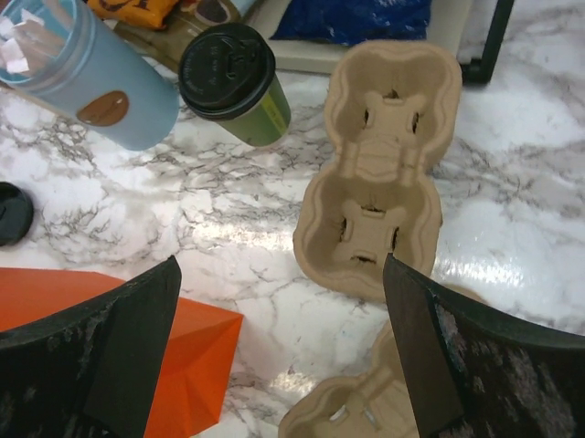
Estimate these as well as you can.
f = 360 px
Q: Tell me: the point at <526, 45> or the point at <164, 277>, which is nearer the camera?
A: The point at <164, 277>.
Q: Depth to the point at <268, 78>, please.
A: 29.8 centimetres.
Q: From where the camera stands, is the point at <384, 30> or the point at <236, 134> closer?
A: The point at <384, 30>.
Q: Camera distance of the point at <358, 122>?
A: 32.6 centimetres.
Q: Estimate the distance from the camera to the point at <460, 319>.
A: 8.3 centimetres.
